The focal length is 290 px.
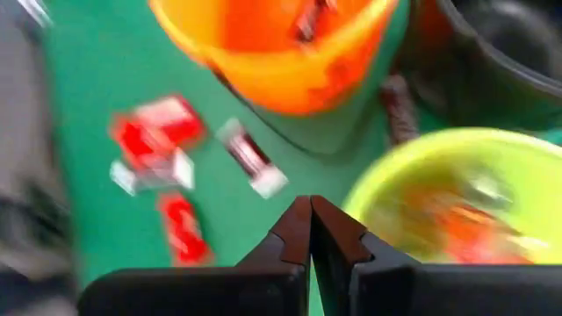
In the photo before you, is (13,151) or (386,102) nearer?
(386,102)

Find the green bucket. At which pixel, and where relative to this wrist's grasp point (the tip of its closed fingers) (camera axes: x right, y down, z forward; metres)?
(457, 202), offset (0.099, 0.009, 0.071)

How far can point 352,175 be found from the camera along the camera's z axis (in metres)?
0.274

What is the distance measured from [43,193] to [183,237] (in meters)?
0.182

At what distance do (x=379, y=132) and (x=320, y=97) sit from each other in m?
0.075

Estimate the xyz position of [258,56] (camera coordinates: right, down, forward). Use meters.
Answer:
(-0.029, -0.110, 0.306)

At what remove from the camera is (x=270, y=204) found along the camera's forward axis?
28.4cm

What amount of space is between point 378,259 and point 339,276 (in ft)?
0.039

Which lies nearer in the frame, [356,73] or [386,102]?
[356,73]

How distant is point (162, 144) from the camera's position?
0.302 meters

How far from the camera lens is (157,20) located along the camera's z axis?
35.8 cm

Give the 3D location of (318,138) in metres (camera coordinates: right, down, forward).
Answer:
(0.033, -0.021, 0.288)

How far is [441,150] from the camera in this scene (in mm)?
162

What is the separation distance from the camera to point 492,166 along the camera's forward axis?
0.170m

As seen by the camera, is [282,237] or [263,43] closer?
[282,237]

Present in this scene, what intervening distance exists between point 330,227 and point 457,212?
14.0cm

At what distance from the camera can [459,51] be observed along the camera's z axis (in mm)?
164

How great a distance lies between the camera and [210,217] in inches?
11.58
